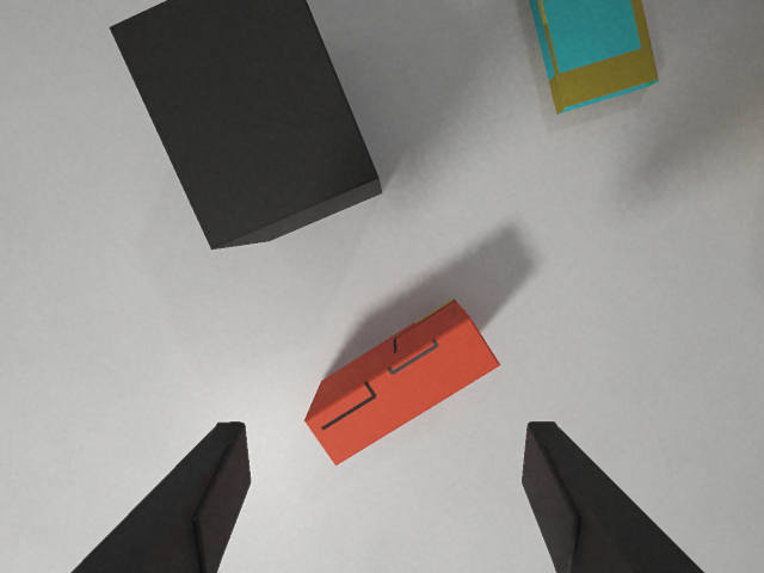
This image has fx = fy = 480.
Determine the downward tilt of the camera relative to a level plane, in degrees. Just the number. 83
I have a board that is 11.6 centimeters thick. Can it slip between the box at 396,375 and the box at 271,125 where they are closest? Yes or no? no
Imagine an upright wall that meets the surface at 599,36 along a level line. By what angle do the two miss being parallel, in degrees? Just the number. 90
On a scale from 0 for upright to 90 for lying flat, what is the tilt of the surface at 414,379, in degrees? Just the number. 90
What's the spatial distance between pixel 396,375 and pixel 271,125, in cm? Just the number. 9.8
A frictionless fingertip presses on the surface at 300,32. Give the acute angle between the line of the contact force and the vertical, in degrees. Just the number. 0
